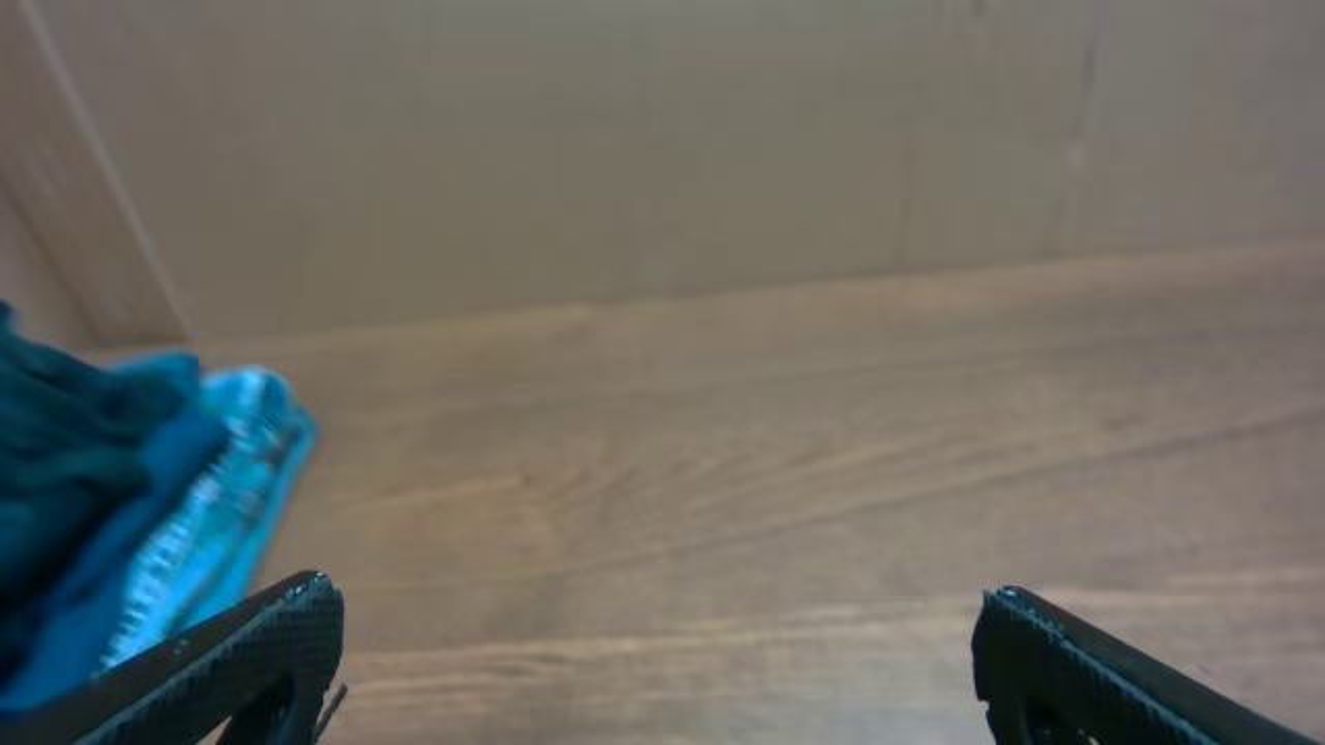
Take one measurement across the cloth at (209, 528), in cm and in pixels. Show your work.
Actual size ≈ 4.9 cm
Endpoints: (173, 513), (263, 550)
Size in the image = √((263 - 173)² + (550 - 513)²) = 97 px
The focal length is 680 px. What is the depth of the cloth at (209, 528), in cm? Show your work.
Depth = focal length × actual size / size in the image = 680 × 4.9 / 97 = 34.4 cm
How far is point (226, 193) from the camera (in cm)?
56.5
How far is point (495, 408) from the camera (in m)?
0.477
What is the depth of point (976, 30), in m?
0.535
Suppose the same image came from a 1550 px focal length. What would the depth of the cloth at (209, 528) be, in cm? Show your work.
Depth = focal length × actual size / size in the image = 1550 × 4.9 / 97 = 78.3 cm
